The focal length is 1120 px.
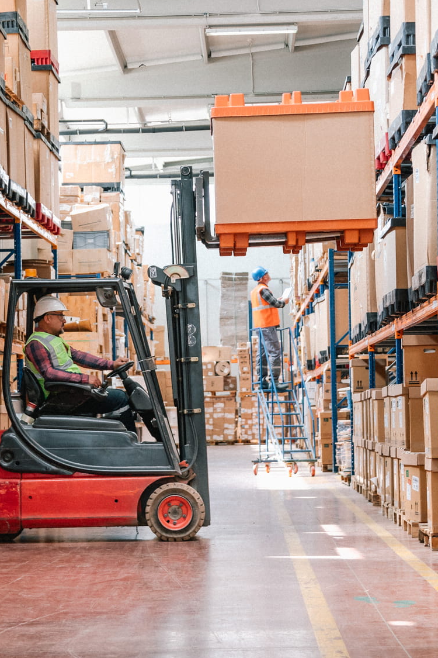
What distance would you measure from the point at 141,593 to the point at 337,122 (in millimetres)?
3285

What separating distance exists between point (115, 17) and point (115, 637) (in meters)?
14.9

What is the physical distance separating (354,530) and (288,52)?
54.7 ft

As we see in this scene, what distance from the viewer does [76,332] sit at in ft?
53.4

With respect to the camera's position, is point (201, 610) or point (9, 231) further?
point (9, 231)

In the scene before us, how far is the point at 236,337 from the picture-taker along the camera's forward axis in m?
31.5

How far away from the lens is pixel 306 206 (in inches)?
289

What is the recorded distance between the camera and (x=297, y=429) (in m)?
21.9

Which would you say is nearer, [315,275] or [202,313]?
[315,275]

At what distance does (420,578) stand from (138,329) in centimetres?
295

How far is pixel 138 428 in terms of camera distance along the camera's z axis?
9537mm

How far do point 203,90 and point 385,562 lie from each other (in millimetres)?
18239

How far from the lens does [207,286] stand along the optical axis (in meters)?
34.4

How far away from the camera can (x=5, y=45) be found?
12.3m

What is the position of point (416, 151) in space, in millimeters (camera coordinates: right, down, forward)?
(1559, -1407, 8960)

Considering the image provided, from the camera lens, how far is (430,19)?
8.27 m

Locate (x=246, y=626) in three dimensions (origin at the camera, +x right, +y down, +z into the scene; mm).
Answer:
(129, 1410, 5298)

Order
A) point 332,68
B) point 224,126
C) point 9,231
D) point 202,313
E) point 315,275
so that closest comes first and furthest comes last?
1. point 224,126
2. point 9,231
3. point 315,275
4. point 332,68
5. point 202,313

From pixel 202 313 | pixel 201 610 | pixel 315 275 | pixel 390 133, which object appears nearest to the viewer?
pixel 201 610

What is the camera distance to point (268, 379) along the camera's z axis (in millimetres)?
18584

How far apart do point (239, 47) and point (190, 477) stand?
53.8 feet

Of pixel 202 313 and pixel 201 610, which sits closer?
pixel 201 610

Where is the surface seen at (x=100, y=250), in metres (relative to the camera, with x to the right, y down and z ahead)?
(-1.76, -1.17, 16.51)
